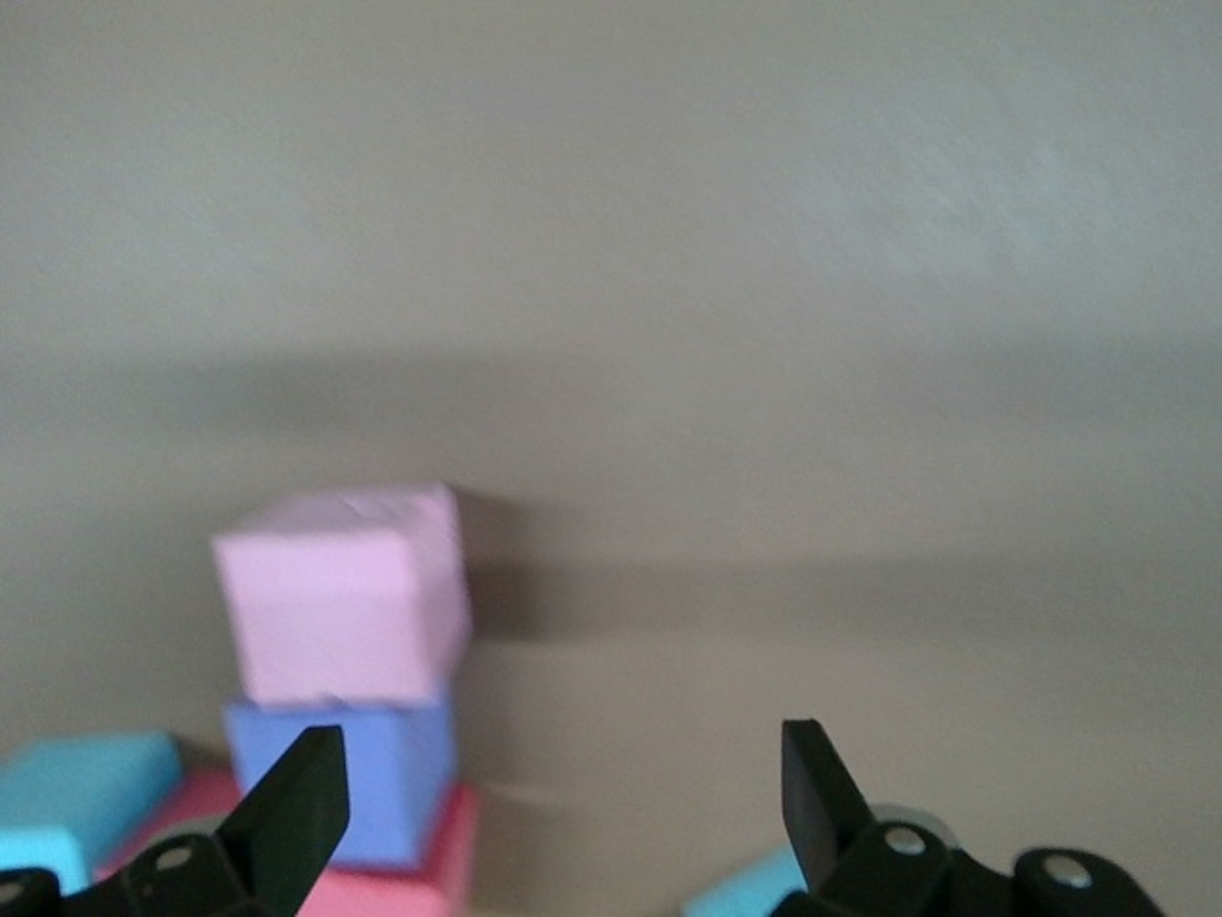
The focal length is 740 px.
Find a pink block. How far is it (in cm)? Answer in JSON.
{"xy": [340, 581], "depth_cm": 23.5}
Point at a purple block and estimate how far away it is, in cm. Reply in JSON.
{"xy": [396, 749], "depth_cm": 25.3}
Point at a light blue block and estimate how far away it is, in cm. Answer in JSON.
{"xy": [79, 793], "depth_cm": 28.1}
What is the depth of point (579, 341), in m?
0.28
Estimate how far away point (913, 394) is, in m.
0.28
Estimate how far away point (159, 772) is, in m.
0.31
